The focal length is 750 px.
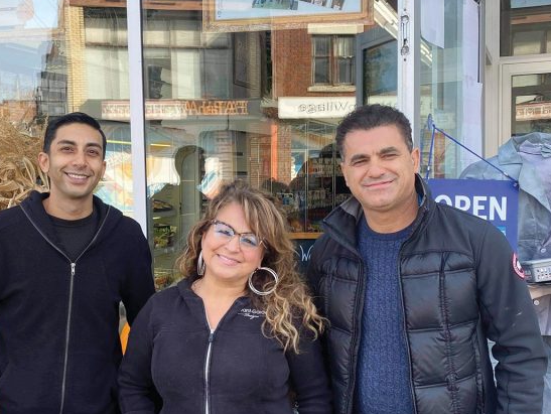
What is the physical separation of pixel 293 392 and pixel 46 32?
238 cm

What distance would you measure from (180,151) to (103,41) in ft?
2.13

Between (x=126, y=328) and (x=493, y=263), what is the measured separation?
5.39 ft

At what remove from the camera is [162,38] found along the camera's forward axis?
11.9ft

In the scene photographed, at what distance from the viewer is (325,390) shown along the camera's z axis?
7.04 ft

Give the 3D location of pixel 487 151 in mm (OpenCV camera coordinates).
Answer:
(1489, -388, 5592)

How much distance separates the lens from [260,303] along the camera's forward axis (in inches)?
82.6

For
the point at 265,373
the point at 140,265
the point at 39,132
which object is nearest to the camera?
the point at 265,373

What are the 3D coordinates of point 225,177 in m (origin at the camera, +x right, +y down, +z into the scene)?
(-0.25, -0.14, 3.75)

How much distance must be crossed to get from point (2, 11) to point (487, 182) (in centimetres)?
245

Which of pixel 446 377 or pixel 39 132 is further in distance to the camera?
pixel 39 132

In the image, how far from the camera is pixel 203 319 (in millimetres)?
2067

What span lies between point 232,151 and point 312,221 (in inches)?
21.0

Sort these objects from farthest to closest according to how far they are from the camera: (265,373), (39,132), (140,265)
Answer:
(39,132) > (140,265) > (265,373)

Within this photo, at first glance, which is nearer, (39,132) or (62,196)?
(62,196)

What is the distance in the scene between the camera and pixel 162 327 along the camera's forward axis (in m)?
2.10

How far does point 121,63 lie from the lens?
3.58m

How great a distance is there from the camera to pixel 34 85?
365 centimetres

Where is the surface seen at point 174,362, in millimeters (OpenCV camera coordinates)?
(-276, 426, 2027)

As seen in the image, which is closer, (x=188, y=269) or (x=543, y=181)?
(x=188, y=269)

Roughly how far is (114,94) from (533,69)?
3.30 metres

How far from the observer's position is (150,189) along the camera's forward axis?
3.54 meters

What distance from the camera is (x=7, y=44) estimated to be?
3.66 metres
